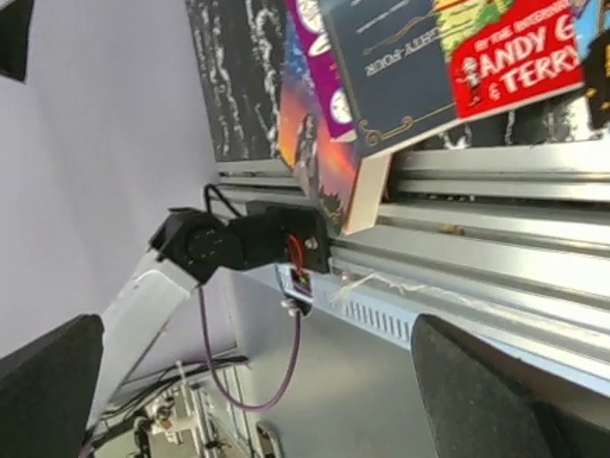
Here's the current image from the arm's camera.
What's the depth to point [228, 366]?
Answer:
93.7 centimetres.
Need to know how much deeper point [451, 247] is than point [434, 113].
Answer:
9.8 centimetres.
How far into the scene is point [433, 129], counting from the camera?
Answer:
30.8 centimetres.
